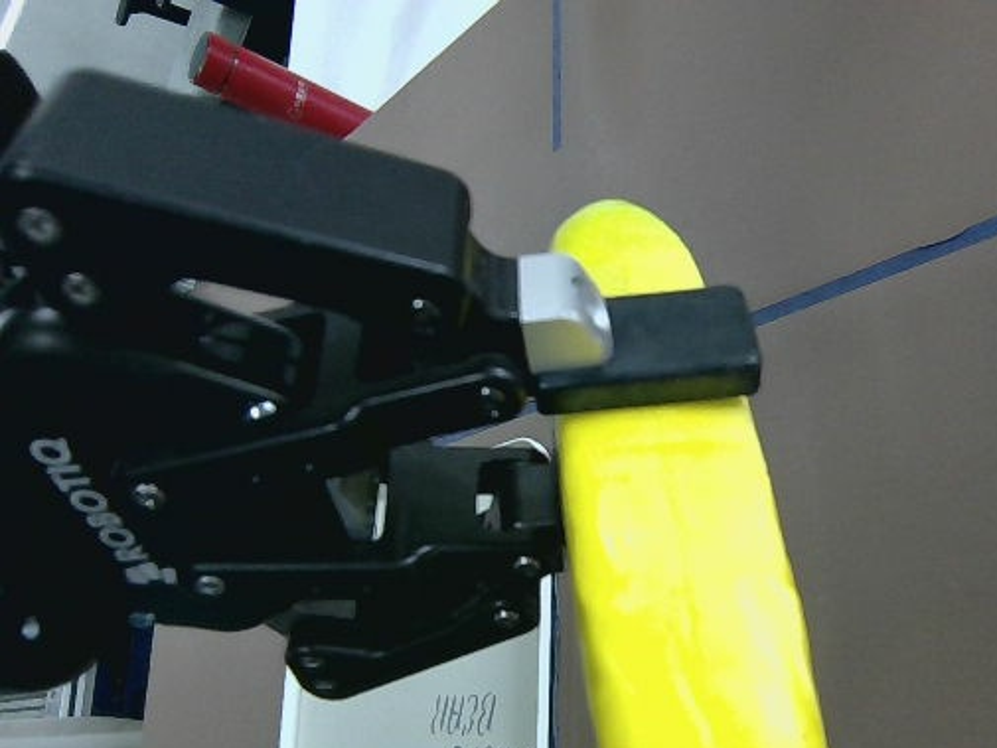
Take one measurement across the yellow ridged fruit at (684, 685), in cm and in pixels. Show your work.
Real size ≈ 3.4 cm
Edge pixels: (591, 702), (807, 664)
Size in pixels = √((807 - 591)² + (702 - 664)²) = 219 px
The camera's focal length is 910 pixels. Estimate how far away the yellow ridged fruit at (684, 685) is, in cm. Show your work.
Distance from the camera = focal length · real size / size in pixels = 910 · 3.4 / 219 = 14.1 cm
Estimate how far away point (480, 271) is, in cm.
15.1
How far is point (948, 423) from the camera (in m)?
0.44
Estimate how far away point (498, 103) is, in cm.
79.2
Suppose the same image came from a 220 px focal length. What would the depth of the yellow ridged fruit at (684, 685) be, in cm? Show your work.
Distance from the camera = focal length · real size / size in pixels = 220 · 3.4 / 219 = 3.4 cm
